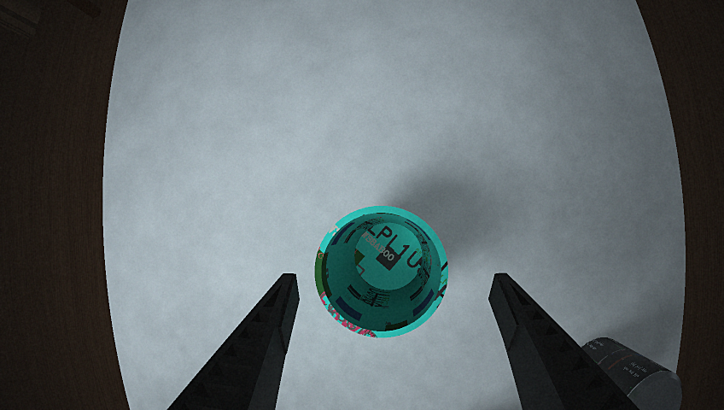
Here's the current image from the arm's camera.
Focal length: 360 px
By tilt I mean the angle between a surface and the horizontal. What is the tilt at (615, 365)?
90 degrees
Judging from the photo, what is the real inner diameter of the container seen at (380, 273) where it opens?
7 centimeters
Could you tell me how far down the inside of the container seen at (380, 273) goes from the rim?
11 centimeters
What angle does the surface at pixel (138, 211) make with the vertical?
90 degrees
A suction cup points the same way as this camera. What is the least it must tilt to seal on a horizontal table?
7 degrees
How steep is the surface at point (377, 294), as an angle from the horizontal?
85 degrees
